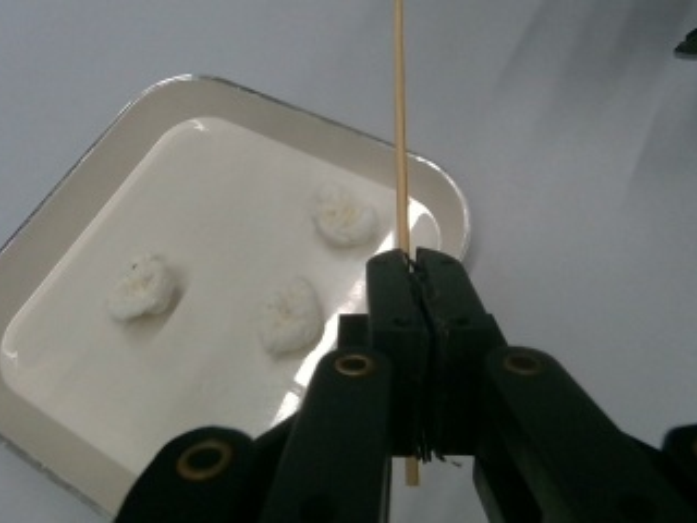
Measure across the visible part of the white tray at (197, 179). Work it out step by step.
Physical span ≈ 15.0 cm
Edges: (42, 469), (305, 114)
Apparent span = √((305 - 42)² + (469 - 114)²) = 442 px
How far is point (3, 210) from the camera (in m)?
0.203
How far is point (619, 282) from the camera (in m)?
0.170
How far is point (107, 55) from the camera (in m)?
0.235
